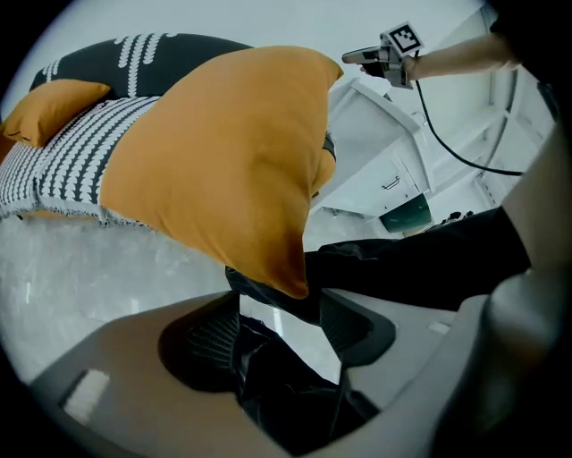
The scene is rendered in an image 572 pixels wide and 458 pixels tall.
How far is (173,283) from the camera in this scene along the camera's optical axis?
0.520 m

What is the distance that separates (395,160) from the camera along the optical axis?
0.506 m

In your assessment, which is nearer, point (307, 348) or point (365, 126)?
point (365, 126)

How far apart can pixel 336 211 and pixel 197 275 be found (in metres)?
1.141

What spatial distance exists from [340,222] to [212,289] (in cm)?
108.9

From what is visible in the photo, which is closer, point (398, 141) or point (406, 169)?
point (398, 141)

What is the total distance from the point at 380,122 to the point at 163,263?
48.22 inches

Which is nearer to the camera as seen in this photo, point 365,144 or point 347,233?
point 365,144

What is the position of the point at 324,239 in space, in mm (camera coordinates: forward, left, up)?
(1002, -301, -88)

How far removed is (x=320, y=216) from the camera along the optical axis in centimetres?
106.5

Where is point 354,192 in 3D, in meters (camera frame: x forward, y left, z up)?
(0.748, -0.416, 0.211)

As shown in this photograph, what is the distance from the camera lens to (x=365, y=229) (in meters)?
1.338

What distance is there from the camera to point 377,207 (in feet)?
3.397

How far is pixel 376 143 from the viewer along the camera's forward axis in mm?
475

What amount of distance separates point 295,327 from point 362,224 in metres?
1.185

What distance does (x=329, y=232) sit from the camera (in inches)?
41.37

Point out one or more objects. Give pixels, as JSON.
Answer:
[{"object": "big orange cushion", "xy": [224, 162]}]

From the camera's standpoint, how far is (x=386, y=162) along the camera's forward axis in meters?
0.519
